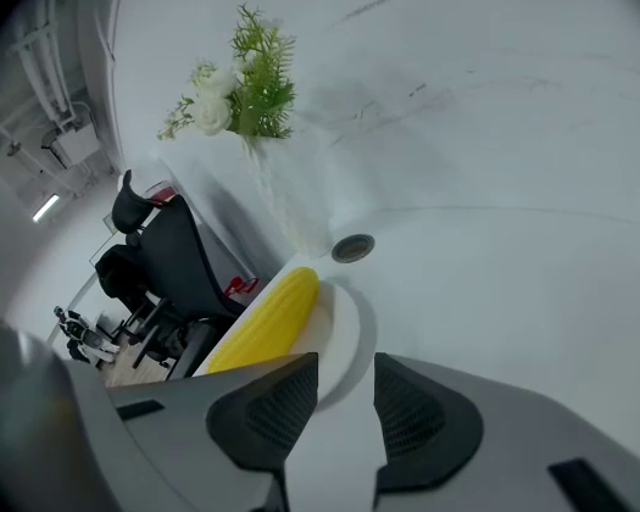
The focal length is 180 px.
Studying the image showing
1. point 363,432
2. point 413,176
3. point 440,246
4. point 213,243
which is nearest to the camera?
point 363,432

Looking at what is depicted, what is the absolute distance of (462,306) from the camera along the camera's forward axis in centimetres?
13.3

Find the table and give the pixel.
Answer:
(539, 260)

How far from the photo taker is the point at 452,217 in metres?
0.23

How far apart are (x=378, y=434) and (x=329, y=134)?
398 mm

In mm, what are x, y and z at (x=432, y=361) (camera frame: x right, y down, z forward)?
(86, 84, 115)

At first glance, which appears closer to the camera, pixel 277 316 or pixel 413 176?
pixel 277 316

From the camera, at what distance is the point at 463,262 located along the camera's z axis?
0.545 ft

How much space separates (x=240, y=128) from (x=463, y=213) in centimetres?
31.7

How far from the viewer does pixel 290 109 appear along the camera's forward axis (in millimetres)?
297

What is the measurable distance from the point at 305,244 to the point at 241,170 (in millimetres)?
385

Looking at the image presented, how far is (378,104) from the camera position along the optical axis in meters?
0.22

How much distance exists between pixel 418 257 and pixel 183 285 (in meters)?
0.97

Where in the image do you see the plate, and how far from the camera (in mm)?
(350, 321), 183 mm

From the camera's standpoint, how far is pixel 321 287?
0.774 ft

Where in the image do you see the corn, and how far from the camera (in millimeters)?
[268, 318], 171 millimeters

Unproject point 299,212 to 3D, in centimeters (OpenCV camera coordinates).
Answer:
(-2.9, -6.0, 25.7)

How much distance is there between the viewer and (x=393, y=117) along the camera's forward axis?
0.722 ft

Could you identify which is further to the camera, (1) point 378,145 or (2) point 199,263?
(2) point 199,263

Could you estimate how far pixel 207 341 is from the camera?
0.48 metres
